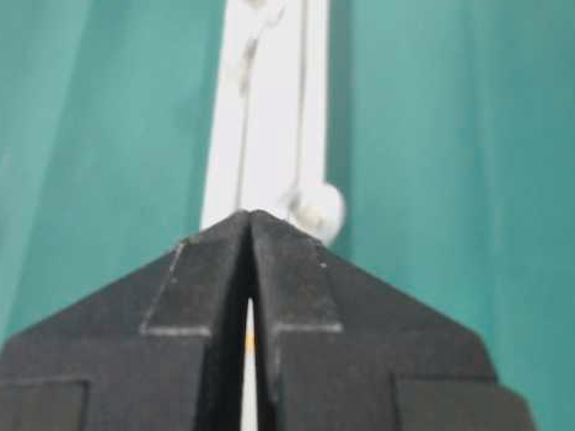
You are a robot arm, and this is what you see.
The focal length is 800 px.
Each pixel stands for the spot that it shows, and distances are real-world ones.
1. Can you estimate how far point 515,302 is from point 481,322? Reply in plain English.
A string stretched from point 481,322 to point 515,302 would measure 0.022 m.
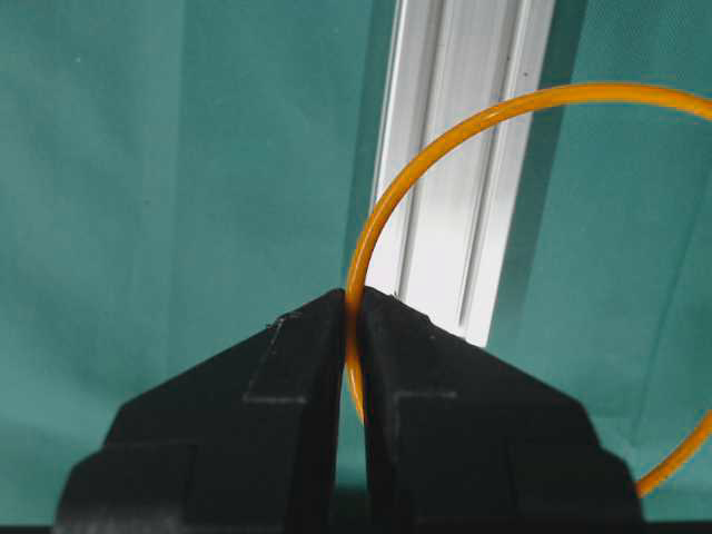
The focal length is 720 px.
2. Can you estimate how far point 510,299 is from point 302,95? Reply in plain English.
A string stretched from point 302,95 to point 510,299 would measure 0.149 m.
